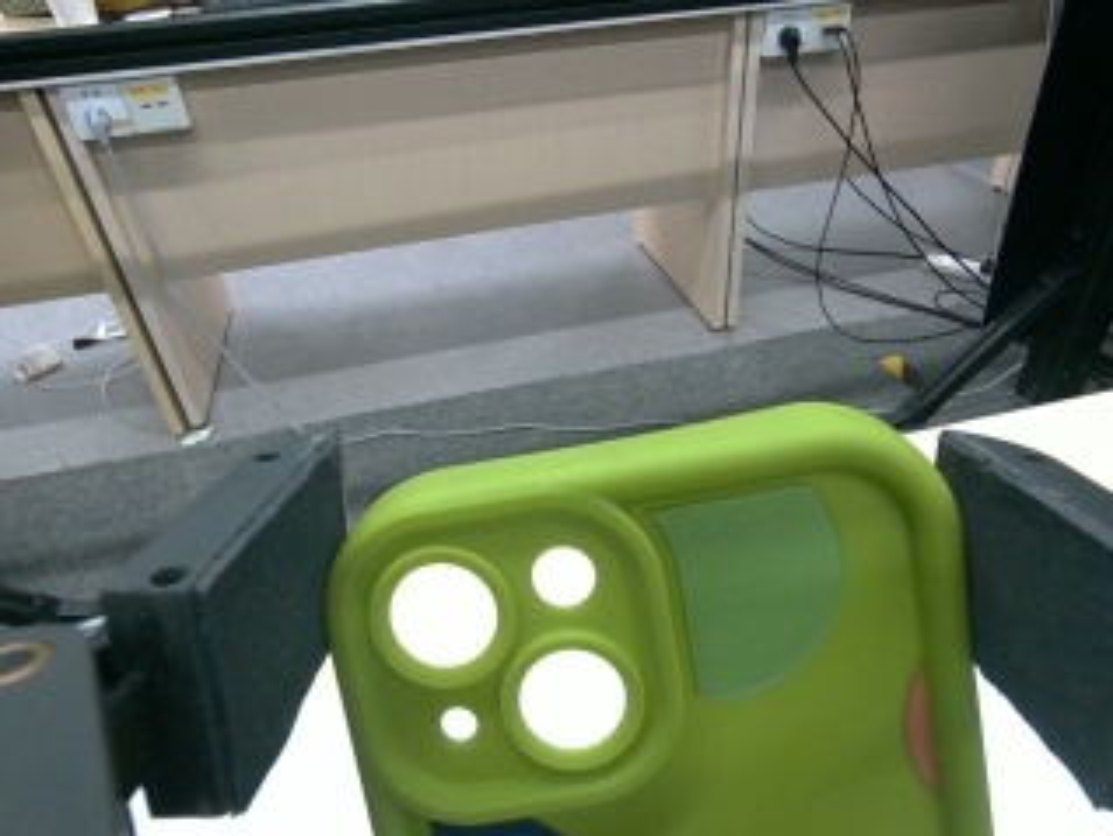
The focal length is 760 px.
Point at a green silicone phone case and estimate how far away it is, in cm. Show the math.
Position in the image: (747, 536)
Edge pixels: (330, 622), (967, 622)
Size in the image = 967 − 330 = 637 px
True size ≈ 7.5 cm
Distance = focal length × true size ÷ size in the image = 760 × 7.5 ÷ 637 = 8.9 cm
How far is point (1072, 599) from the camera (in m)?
0.075
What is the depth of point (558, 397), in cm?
160.0
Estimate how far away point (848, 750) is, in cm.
9.1
